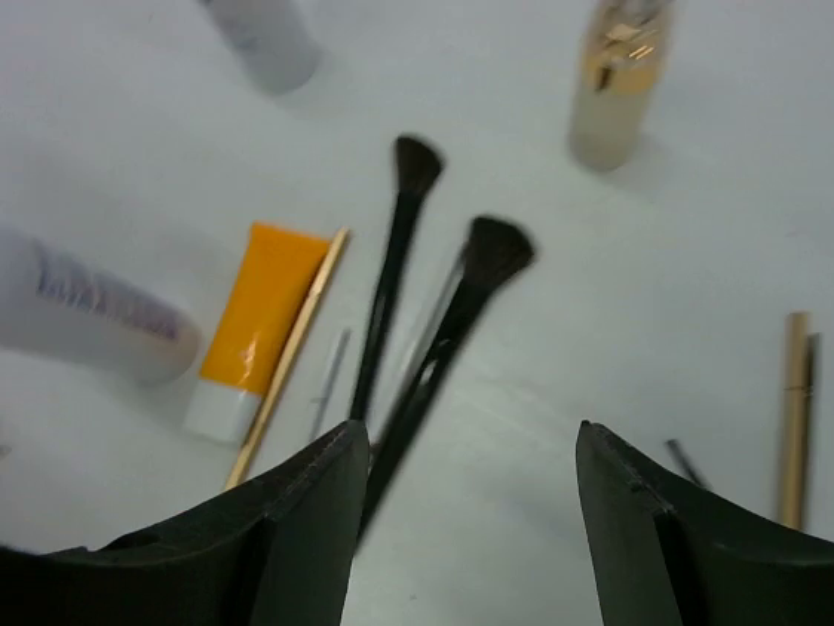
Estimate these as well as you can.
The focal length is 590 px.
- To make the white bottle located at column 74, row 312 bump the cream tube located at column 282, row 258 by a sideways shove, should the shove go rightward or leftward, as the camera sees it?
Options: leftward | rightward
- rightward
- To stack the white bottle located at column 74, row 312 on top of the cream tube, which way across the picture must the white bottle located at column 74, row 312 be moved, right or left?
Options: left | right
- right
